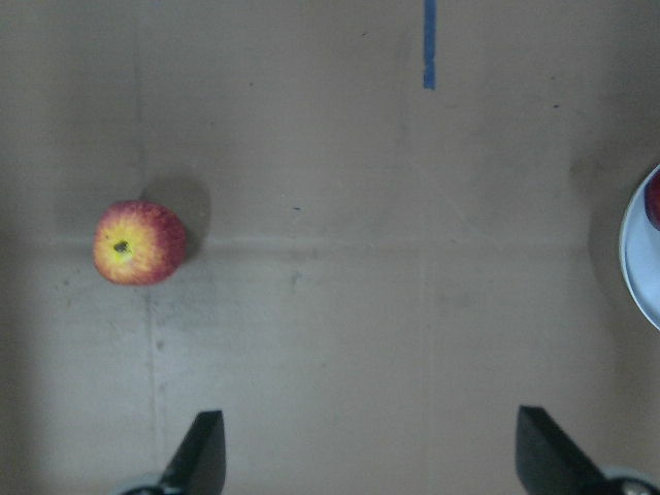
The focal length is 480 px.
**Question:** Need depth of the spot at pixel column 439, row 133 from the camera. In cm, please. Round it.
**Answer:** 41 centimeters

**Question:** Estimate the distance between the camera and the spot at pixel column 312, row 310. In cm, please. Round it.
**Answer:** 43 centimeters

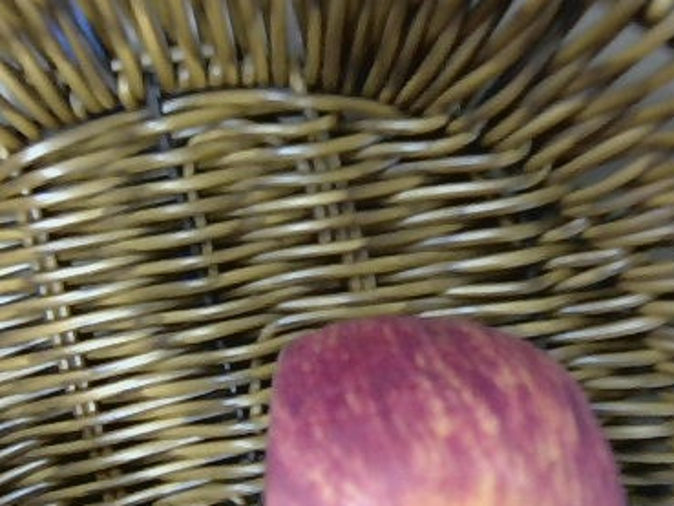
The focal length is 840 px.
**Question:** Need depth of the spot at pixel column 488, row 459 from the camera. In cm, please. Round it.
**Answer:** 11 centimeters

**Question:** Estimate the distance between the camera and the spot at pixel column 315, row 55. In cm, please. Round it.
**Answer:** 18 centimeters

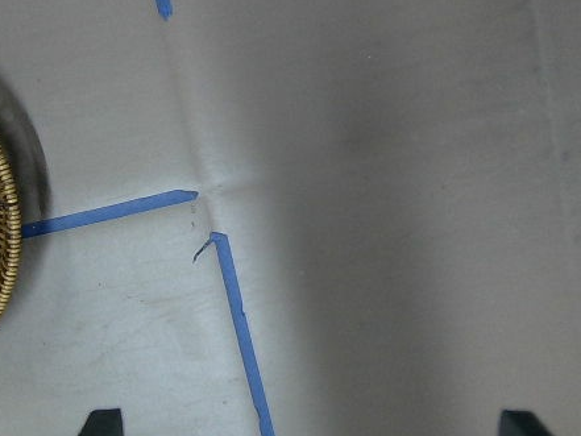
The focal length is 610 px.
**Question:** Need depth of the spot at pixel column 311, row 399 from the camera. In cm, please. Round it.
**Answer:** 46 centimeters

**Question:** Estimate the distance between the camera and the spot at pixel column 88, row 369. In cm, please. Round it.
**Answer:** 45 centimeters

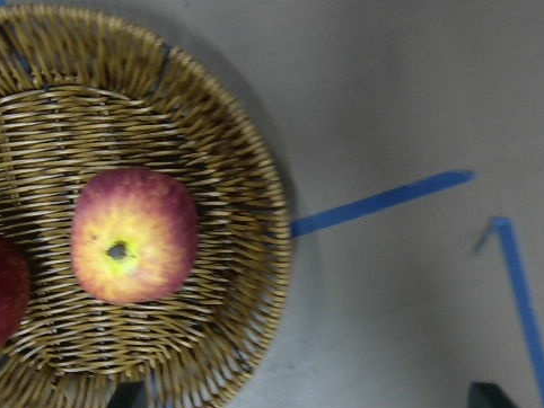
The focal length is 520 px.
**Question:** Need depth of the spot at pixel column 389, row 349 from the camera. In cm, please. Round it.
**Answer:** 33 centimeters

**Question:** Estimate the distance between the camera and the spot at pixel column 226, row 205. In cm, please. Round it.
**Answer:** 31 centimeters

